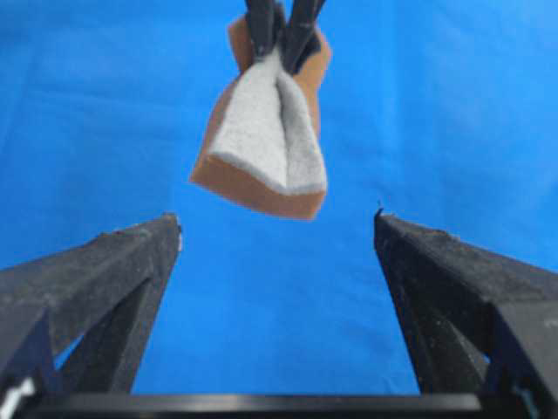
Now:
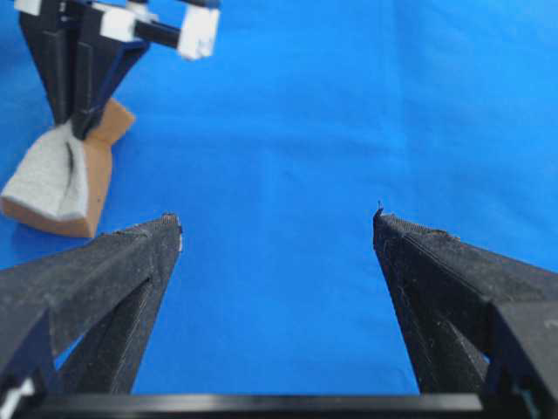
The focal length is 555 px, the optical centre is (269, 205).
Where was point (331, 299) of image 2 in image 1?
[322, 303]
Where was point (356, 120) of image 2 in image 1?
[352, 119]
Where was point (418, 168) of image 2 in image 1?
[413, 171]
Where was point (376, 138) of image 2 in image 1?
[372, 139]
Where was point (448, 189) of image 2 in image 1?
[443, 194]
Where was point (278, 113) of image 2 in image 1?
hidden
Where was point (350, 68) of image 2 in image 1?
[348, 65]
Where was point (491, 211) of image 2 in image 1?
[485, 218]
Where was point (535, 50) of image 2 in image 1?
[535, 54]
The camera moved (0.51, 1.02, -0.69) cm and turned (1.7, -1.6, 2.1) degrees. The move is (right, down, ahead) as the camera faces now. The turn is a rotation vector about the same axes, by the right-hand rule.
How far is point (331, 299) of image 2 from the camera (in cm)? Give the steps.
In image 1: (322, 303)
Lens distortion: small
Without the rotation = (322, 303) rotated by (-1.7, 1.6, -2.1) degrees = (342, 318)
Disparity in y = 318 - 299 = 19 px
Pixels from centre = 318 - 205 = 113 px
Depth = (focal length · move down - pixels from centre · move ahead) / disparity = (555 · 1.02 - 113 · (-0.69)) / 19 = (566.1 - (-77.97)) / 19 = 644.07 / 19 = 33.9 cm
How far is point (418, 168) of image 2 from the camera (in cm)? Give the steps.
In image 1: (413, 171)
Lens distortion: small
Without the rotation = (413, 171) rotated by (-1.7, 1.6, -2.1) degrees = (428, 182)
Disparity in y = 182 - 168 = 14 px
Pixels from centre = 182 - 205 = -23 px
Depth = (focal length · move down - pixels from centre · move ahead) / disparity = (555 · 1.02 - (-23) · (-0.69)) / 14 = (566.1 - 15.87) / 14 = 550.23 / 14 = 39.3 cm
